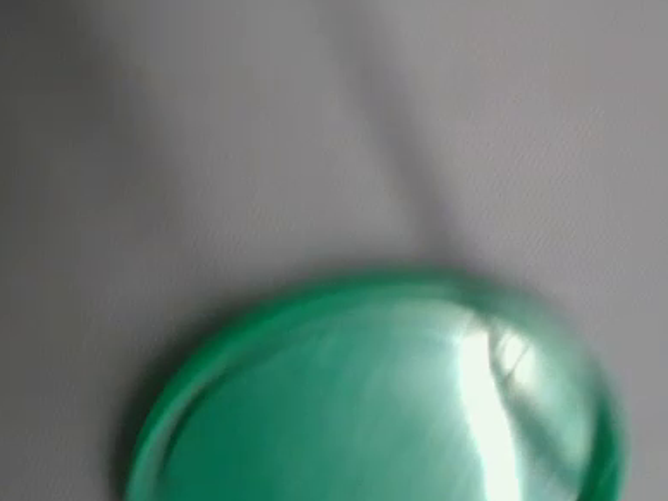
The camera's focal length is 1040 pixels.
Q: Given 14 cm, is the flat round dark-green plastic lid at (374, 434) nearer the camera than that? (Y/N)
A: N
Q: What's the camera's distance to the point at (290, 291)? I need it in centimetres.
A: Looks like 17.4 cm.
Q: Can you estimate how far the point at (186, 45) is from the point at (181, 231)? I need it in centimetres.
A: Looks like 3.0 cm.
